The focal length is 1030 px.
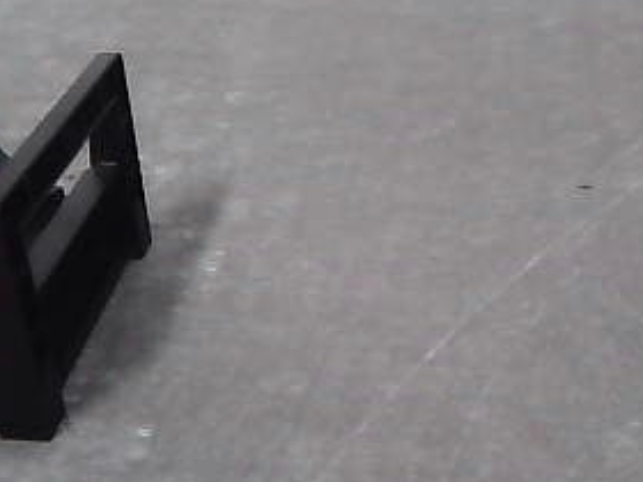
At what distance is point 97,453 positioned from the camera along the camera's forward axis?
0.31m

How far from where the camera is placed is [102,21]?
64.7cm

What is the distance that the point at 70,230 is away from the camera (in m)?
0.35

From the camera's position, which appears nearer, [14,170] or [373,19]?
[14,170]

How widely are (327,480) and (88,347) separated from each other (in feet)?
0.35

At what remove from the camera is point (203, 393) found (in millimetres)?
332

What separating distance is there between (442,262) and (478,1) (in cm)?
32.0

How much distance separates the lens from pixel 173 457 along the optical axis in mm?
306

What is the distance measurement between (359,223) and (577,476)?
0.16m

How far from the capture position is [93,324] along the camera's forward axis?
365 mm

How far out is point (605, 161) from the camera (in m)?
0.47

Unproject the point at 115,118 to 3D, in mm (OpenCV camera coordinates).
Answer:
(-72, -43, 377)

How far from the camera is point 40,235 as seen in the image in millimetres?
344

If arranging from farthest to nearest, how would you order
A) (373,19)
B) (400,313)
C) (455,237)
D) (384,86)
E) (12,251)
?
(373,19) → (384,86) → (455,237) → (400,313) → (12,251)

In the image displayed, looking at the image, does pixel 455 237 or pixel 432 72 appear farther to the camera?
pixel 432 72

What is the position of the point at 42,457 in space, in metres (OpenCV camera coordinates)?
(-0.082, 0.064, 0.309)

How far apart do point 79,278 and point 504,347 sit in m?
0.14

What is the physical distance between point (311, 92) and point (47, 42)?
171mm

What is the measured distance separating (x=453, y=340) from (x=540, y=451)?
0.201 ft

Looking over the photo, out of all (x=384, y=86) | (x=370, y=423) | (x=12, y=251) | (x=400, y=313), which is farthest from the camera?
(x=384, y=86)

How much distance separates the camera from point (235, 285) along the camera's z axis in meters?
0.39

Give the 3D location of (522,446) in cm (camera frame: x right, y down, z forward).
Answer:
(6.0, 6.1, 30.3)

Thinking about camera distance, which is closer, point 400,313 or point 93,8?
point 400,313
